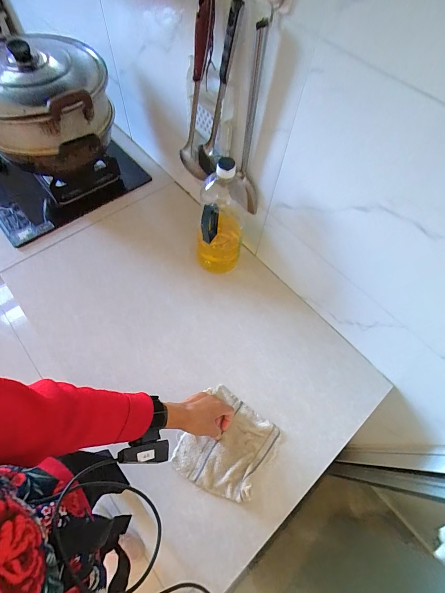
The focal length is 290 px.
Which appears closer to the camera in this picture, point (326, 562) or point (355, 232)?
point (355, 232)

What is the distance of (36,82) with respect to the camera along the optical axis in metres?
0.597

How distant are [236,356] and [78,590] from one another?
41.3 centimetres

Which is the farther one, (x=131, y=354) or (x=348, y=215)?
(x=131, y=354)

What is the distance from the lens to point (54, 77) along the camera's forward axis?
566mm

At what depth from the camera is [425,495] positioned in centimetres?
61.6

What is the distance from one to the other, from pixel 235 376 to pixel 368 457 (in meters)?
0.605

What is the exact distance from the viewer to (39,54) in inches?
25.23

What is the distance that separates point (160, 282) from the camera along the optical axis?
719 millimetres

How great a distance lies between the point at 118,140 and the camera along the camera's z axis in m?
0.908

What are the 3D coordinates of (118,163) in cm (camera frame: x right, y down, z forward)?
(-30.3, -39.0, 83.4)

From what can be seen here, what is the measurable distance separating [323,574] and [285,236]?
1081 millimetres

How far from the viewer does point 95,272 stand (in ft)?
2.397

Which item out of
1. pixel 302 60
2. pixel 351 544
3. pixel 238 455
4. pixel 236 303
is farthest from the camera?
pixel 351 544

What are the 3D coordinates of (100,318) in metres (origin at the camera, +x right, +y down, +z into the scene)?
(-0.288, 0.052, 0.676)

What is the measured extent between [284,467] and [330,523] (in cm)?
69.7

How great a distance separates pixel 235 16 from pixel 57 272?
631 millimetres

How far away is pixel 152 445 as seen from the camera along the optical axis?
423 millimetres

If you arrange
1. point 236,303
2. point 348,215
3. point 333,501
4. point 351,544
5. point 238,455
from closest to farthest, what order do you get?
point 348,215 → point 238,455 → point 236,303 → point 351,544 → point 333,501

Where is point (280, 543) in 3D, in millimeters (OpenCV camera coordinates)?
(213, 902, 1044)

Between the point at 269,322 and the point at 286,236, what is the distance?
19.9cm

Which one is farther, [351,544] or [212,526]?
[351,544]

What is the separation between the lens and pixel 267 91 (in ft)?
1.527
